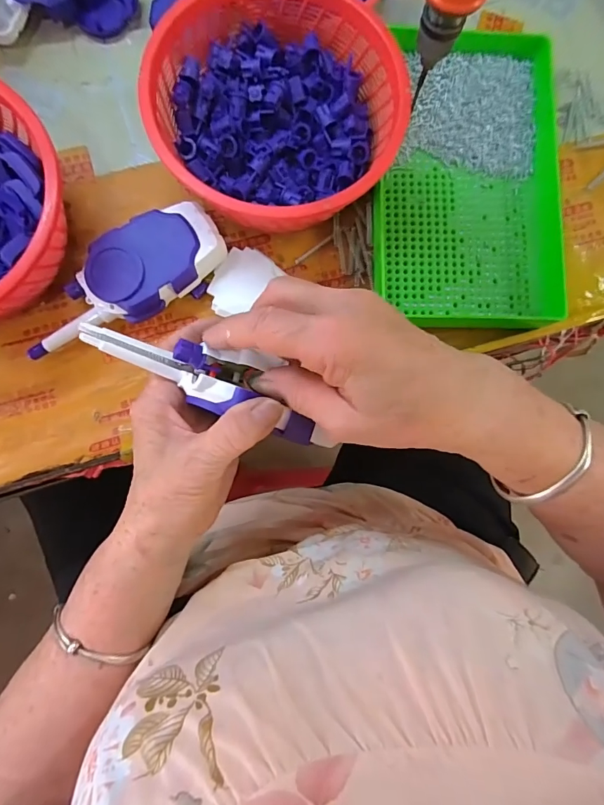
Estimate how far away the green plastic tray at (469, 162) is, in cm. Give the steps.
Endpoints: (471, 31), (471, 329)
Real span ≈ 24.7 cm
Span in the image = 329 − 31 = 298 px
Focal length ≈ 420 px
Depth = focal length × real span ÷ span in the image = 420 × 24.7 ÷ 298 = 34.8 cm
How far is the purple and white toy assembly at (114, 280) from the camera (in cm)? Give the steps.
Endpoints: (29, 349), (216, 268)
Real span ≈ 15.6 cm
Span in the image = √((216 − 29)² + (349 − 268)²) = 204 px
Depth = focal length × real span ÷ span in the image = 420 × 15.6 ÷ 204 = 32.1 cm
